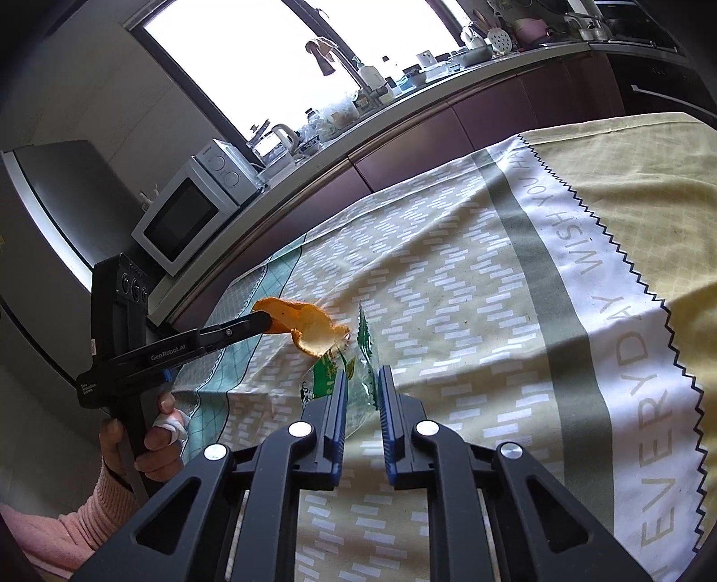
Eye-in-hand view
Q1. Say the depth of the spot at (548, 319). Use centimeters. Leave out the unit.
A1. 12.3

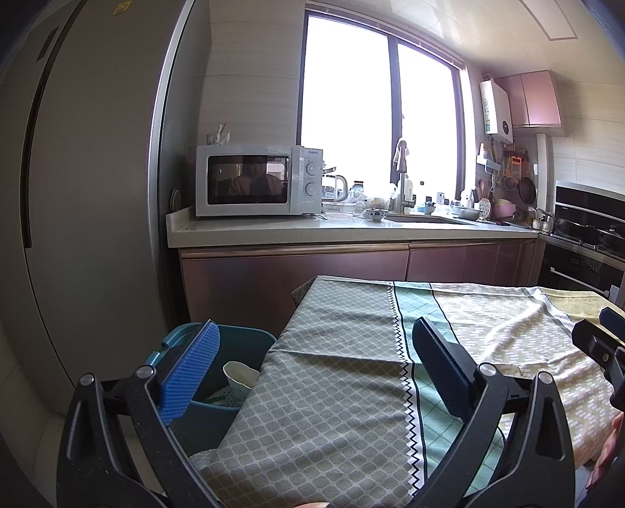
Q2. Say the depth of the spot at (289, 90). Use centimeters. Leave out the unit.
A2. 103.1

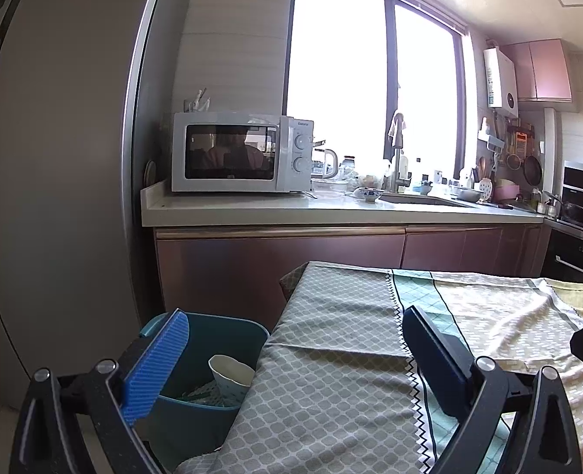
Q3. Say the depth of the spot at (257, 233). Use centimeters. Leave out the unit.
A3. 64.0

